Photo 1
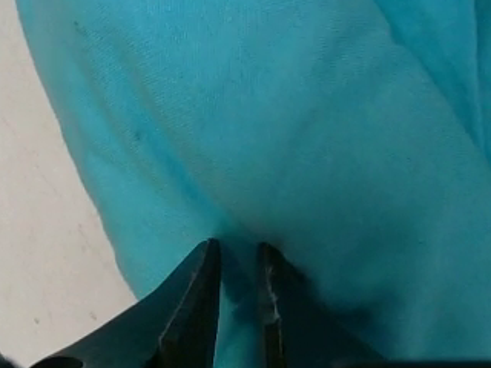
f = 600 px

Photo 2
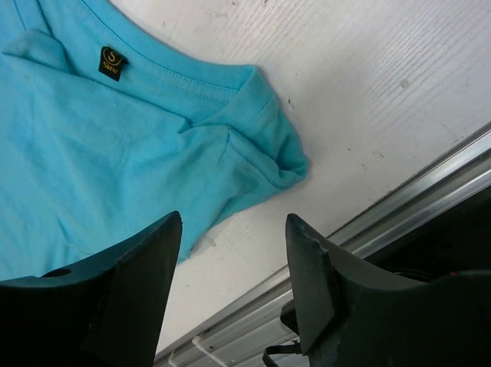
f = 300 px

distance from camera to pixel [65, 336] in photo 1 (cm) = 26.0
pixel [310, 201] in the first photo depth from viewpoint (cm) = 13.8
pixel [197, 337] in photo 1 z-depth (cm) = 10.5
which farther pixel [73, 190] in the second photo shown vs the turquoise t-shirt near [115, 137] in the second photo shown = pixel [73, 190] in the second photo shown
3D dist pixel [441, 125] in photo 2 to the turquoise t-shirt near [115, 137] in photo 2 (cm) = 20.9
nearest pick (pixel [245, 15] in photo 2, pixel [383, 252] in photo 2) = pixel [245, 15] in photo 2
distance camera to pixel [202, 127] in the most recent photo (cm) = 18.9
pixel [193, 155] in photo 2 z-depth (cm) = 19.7
